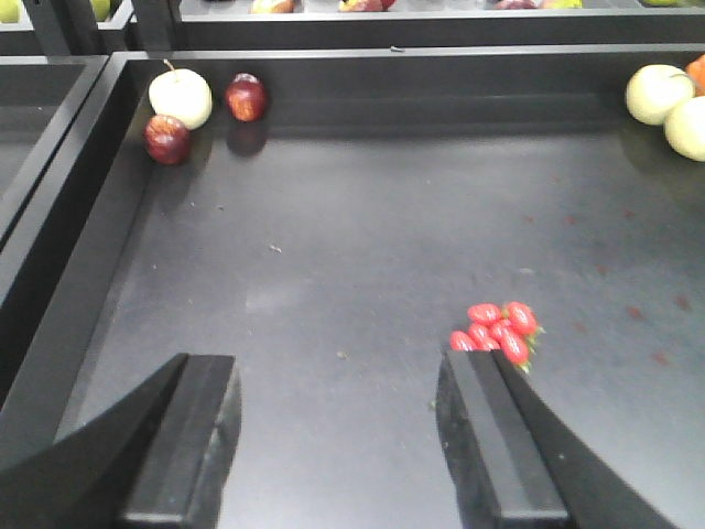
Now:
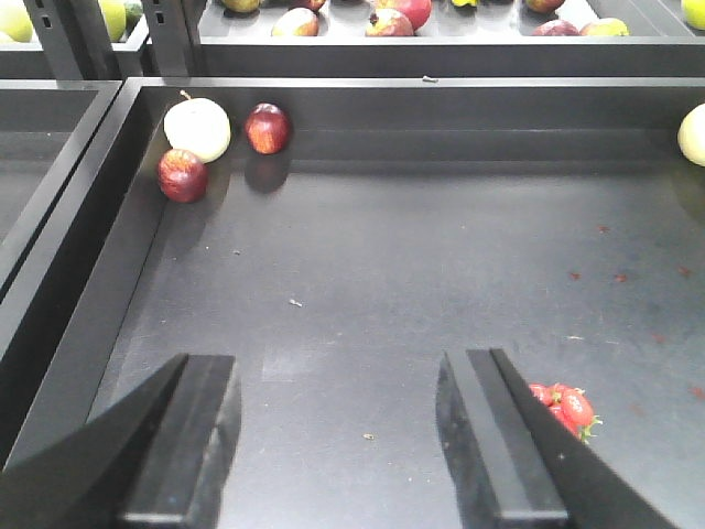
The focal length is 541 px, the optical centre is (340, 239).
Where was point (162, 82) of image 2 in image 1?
[146, 55]
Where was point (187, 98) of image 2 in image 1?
[171, 68]
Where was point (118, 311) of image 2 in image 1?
[112, 258]
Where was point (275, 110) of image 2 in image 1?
[254, 80]
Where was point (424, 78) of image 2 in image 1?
[392, 49]
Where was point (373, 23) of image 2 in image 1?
[345, 1]
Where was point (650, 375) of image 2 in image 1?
[592, 299]
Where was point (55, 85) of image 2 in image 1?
[45, 60]
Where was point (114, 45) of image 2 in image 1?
[99, 24]
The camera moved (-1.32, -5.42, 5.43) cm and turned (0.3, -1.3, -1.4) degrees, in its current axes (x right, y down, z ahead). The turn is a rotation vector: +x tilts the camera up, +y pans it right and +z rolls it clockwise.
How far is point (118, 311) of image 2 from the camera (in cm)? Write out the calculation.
In image 1: (112, 258)
Lens distortion: small
With the camera's turn undone = (112, 258) rotated by (-0.3, 1.3, 1.4) degrees = (126, 255)
Shift in y = 255 - 311 = -56 px
Pixels from centre = 255 - 239 = 16 px
Depth = (focal length * move down - pixels from centre * move ahead) / shift = (541 * (-5.42) - 16 * 5.43) / (-56) = (-2932.22 - 86.88) / (-56) = -3019.1 / (-56) = 53.9 cm
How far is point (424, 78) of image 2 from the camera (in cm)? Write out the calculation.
In image 1: (392, 49)
Lens distortion: small
With the camera's turn undone = (392, 49) rotated by (-0.3, 1.3, 1.4) degrees = (409, 53)
Shift in y = 53 - 78 = -25 px
Pixels from centre = 53 - 239 = -186 px
Depth = (focal length * move down - pixels from centre * move ahead) / shift = (541 * (-5.42) - (-186) * 5.43) / (-25) = (-2932.22 - (-1009.98)) / (-25) = -1922.24 / (-25) = 76.9 cm
